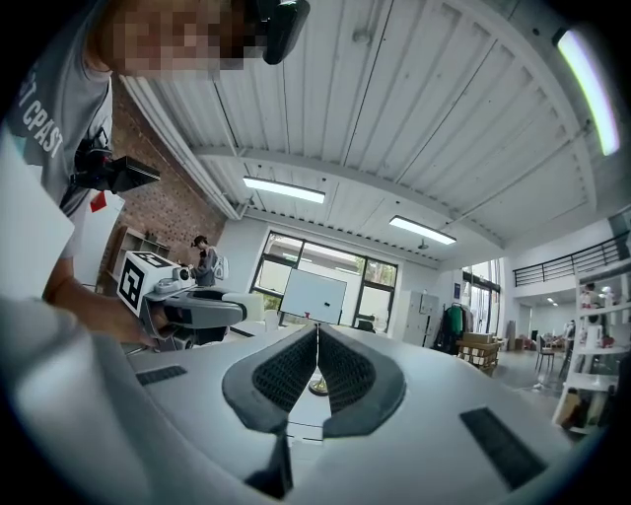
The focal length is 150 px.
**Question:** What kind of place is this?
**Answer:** An indoor workshop or lab

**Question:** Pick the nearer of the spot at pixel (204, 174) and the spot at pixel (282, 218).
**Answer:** spot at pixel (204, 174)

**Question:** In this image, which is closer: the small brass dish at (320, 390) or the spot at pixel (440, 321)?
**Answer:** small brass dish at (320, 390)

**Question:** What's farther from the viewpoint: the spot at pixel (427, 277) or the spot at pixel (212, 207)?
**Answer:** spot at pixel (427, 277)

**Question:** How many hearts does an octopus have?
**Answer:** Three

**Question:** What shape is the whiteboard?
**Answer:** Rectangular

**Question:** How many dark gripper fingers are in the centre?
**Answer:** Two

